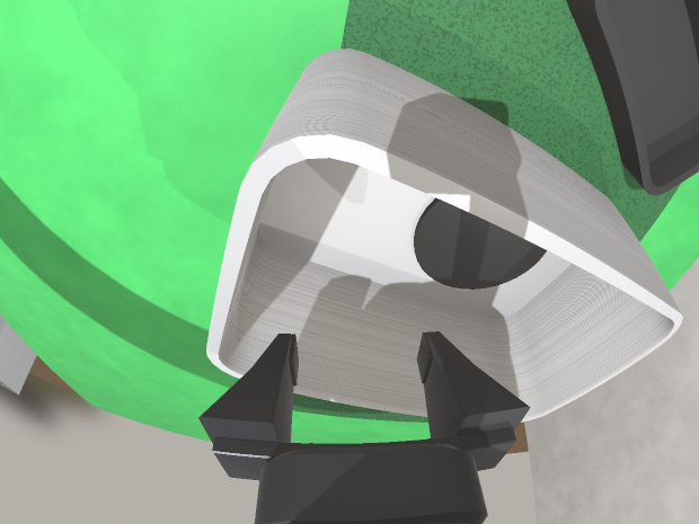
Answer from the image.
- shallower of the spot at pixel (x=246, y=44) and the coaster located at (x=469, y=249): spot at pixel (x=246, y=44)
- the bin located at (x=372, y=275) vs the tray located at (x=656, y=56) nearer: tray
- the spot at pixel (x=442, y=298) z distance from camera (metres): 0.23
- 3D distance between the bin located at (x=372, y=275) and the spot at pixel (x=246, y=150) (metres): 0.11
- the spot at pixel (x=689, y=144) depth (from camera) (metres): 0.13
- nearer of the spot at pixel (x=246, y=150) and the spot at pixel (x=543, y=254): spot at pixel (x=246, y=150)
- camera range to the spot at pixel (x=466, y=274) (metres): 0.21
